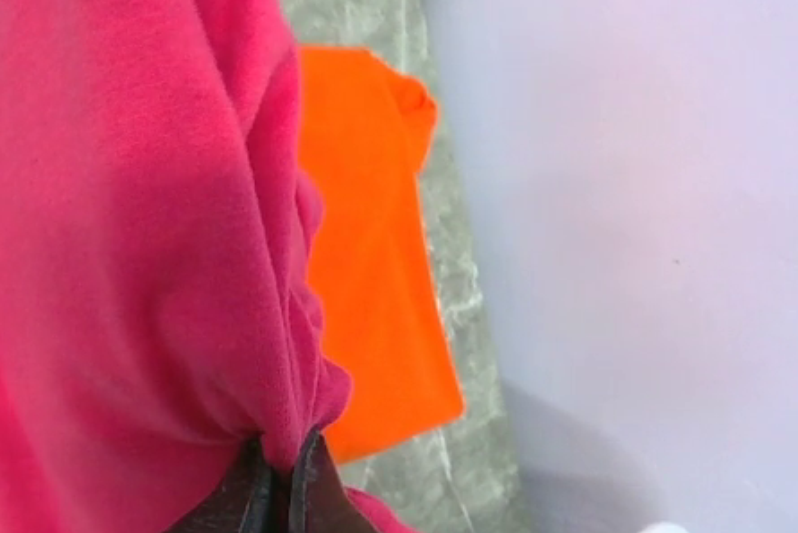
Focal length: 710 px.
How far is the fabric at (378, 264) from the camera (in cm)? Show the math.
Actual size: about 20.0 cm
Opposite edges: (360, 51), (394, 444)
Apparent size = sqrt((394 - 360)^2 + (444 - 51)^2) = 394 px
Distance = focal length * actual size / apparent size = 710 * 20.0 / 394 = 36.0 cm
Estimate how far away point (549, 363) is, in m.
0.446
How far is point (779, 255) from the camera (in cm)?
32.4
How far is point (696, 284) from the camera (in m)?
0.358
